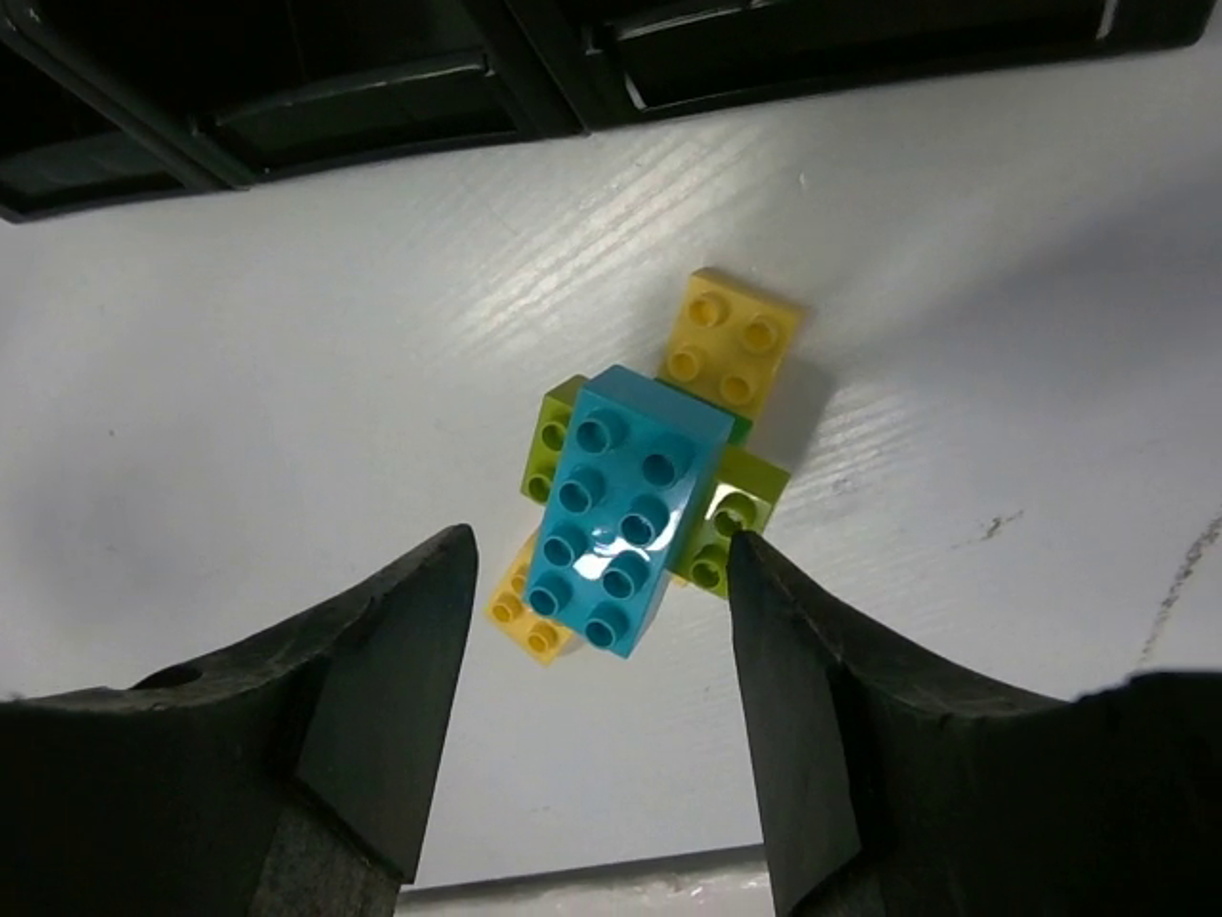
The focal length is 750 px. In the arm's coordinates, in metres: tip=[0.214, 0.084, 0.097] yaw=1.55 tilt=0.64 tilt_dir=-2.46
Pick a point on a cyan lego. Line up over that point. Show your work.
Cyan lego: at (621, 507)
Spot straight below the gripper: (640, 508)
Offset right in the picture ≈ -0.005 m
Offset up in the picture ≈ -0.001 m
Picture right, in the arm's axes = (cos(yaw), sin(yaw)) = (cos(1.55), sin(1.55)) = (0.021, 1.000)
Picture up, in the arm's axes = (-sin(yaw), cos(yaw)) = (-1.000, 0.021)
Move = offset right * picture right + offset up * picture up = -0.005 * (0.021, 1.000) + (-0.001) * (-1.000, 0.021) = (0.001, -0.005) m
New position = tip + move = (0.214, 0.084) + (0.001, -0.005) = (0.215, 0.079) m
Distance to move = sqrt(0.001^2 + (-0.005)^2) = 0.005 m
Lined up already (within 0.02 m)? 0.005 < 0.02, so yes
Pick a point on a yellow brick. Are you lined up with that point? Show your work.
Yellow brick: at (736, 341)
Spot straight below the gripper: (640, 508)
Offset right in the picture ≈ 0.000 m
Offset up in the picture ≈ 0.025 m
Picture right, in the arm's axes = (cos(yaw), sin(yaw)) = (cos(1.55), sin(1.55)) = (0.021, 1.000)
Picture up, in the arm's axes = (-sin(yaw), cos(yaw)) = (-1.000, 0.021)
Move = offset right * picture right + offset up * picture up = 0.000 * (0.021, 1.000) + 0.025 * (-1.000, 0.021) = (-0.025, 0.001) m
New position = tip + move = (0.214, 0.084) + (-0.025, 0.001) = (0.189, 0.085) m
Distance to move = sqrt((-0.025)^2 + 0.001^2) = 0.025 m
Lined up (within 0.02 m)? 0.025 >= 0.02, so no
